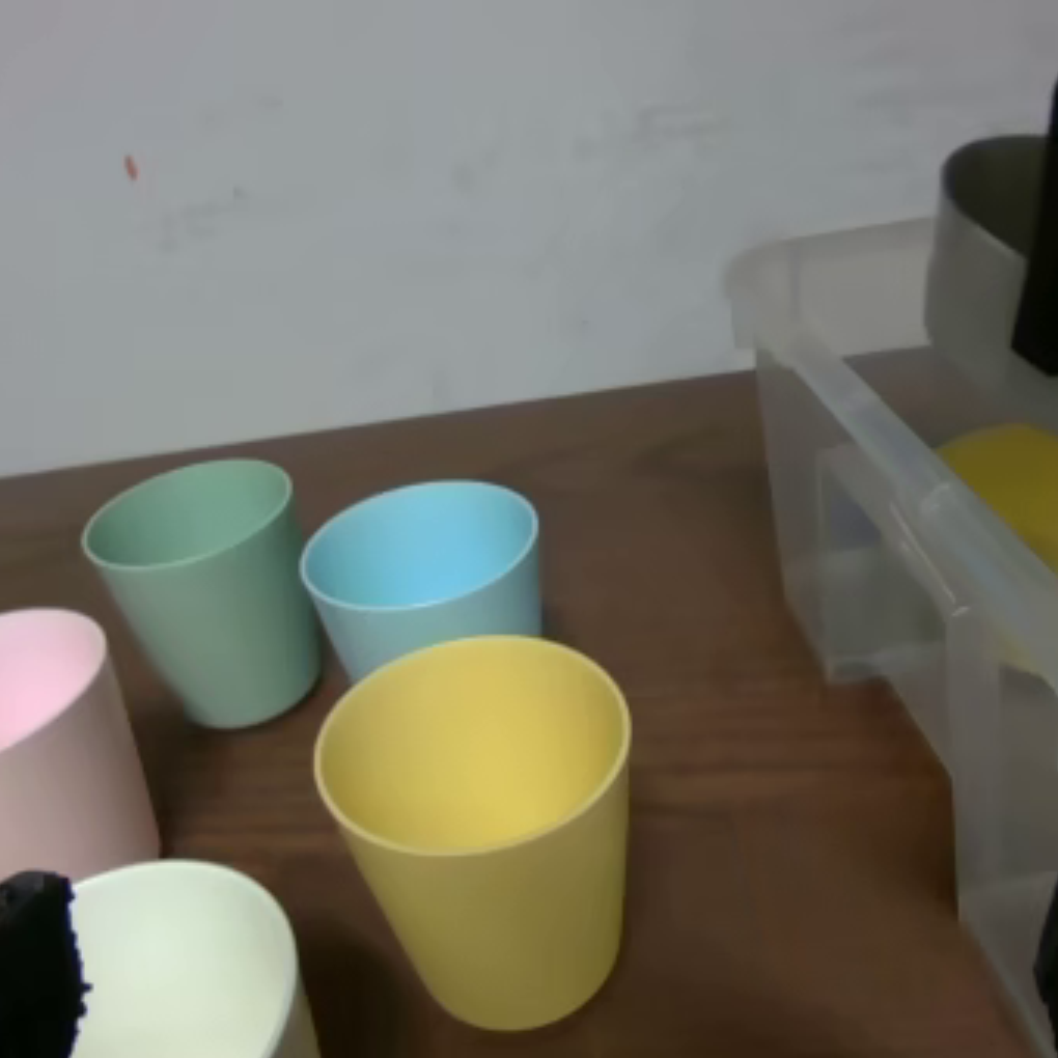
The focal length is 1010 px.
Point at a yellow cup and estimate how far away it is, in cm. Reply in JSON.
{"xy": [474, 745], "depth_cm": 28.5}
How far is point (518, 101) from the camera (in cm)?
51.2
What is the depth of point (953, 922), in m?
0.275
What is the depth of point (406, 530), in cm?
35.2
